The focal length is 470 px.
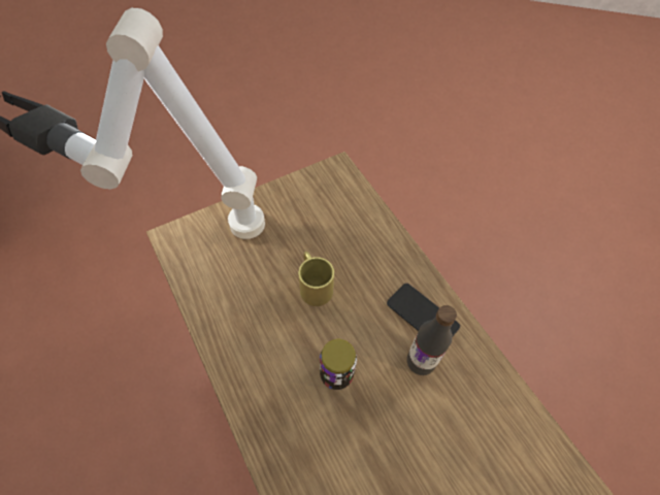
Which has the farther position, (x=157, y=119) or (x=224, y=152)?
(x=157, y=119)

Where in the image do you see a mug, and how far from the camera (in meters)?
(316,277), 1.050 meters

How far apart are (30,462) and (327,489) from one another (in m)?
1.072

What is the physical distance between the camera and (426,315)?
1.001 metres

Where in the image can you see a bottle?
(431, 341)

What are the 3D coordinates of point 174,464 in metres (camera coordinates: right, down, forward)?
(-0.462, 0.647, 1.398)

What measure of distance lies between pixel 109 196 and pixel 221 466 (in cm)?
117.2

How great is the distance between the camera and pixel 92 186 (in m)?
1.962

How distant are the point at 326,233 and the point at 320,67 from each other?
156.6 centimetres

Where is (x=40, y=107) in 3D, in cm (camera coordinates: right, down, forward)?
(-52.6, -25.4, 85.3)

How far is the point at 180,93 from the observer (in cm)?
79.6

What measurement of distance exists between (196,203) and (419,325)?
1.237 metres

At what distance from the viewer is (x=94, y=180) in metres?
0.817

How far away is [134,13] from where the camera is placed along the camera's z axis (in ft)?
2.340

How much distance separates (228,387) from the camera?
920 mm

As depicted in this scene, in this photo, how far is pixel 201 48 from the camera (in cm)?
247.2

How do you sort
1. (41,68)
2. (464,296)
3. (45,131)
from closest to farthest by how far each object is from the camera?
(45,131)
(464,296)
(41,68)

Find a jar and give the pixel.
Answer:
[337,364]

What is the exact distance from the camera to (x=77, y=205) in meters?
1.906
